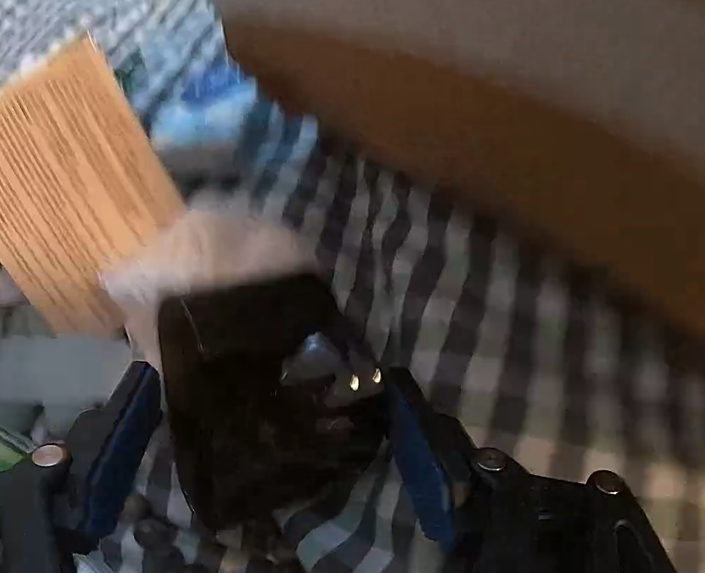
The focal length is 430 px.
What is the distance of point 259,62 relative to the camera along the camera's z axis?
0.457ft

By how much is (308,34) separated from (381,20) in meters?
0.032

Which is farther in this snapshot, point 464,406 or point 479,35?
point 464,406

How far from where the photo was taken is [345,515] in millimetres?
118

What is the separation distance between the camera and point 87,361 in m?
0.134

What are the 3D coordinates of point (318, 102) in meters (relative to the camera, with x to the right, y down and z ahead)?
(-0.010, -0.062, 0.137)

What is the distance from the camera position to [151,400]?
0.093 metres

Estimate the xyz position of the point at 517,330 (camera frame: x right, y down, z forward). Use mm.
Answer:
(51, 14, 127)

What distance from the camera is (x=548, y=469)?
0.089 metres

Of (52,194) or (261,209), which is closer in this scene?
(52,194)

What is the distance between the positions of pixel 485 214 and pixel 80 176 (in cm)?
13.0

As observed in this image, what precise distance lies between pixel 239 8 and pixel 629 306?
14.3 centimetres

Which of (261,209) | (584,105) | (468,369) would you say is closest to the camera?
(584,105)

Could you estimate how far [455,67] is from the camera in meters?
0.078

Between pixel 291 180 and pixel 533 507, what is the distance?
162mm

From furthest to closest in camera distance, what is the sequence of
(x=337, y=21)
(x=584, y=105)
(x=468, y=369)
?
(x=468, y=369)
(x=337, y=21)
(x=584, y=105)

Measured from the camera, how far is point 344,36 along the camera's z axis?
0.307ft

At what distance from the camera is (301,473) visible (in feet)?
0.330

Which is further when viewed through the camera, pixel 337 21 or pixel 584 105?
pixel 337 21

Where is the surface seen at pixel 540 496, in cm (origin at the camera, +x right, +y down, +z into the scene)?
(3.8, 4.1, 7.2)

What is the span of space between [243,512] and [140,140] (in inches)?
4.74

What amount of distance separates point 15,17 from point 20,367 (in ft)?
1.126

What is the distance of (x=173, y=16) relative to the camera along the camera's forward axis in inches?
10.34
